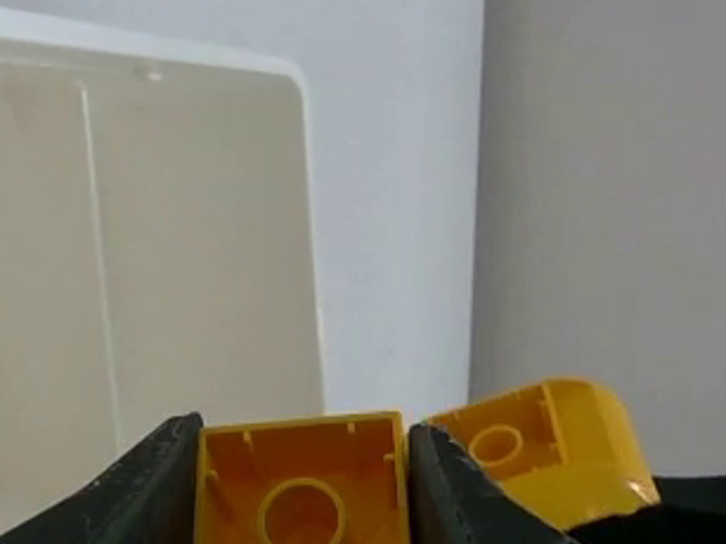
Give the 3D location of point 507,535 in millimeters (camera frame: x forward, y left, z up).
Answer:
(93, -15, -27)

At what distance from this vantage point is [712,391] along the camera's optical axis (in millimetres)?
755

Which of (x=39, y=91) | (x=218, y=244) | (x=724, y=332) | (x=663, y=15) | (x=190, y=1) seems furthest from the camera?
(x=663, y=15)

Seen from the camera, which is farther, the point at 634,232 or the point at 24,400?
the point at 634,232

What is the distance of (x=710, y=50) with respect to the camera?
79.4 cm

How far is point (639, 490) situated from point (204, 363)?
19.3cm

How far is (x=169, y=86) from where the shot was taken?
0.297 m

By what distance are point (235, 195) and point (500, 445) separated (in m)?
0.156

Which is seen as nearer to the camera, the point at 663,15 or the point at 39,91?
the point at 39,91

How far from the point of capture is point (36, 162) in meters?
0.274

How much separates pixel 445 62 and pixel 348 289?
0.256m

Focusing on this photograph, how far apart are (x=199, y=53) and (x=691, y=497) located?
0.635 feet

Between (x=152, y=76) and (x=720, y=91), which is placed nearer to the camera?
(x=152, y=76)

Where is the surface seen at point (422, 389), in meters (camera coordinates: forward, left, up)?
(0.691, -0.044, -0.088)

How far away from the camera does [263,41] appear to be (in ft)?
1.601

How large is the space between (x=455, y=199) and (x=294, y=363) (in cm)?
44.1

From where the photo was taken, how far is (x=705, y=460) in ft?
2.460

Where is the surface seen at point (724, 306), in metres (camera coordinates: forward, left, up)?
(0.760, -0.298, -0.029)

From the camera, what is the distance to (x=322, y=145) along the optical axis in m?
0.549

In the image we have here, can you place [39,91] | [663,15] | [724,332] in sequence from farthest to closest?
[663,15], [724,332], [39,91]

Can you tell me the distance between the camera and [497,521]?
97 mm

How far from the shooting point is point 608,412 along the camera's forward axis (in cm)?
22.5

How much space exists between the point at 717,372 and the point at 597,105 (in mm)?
254
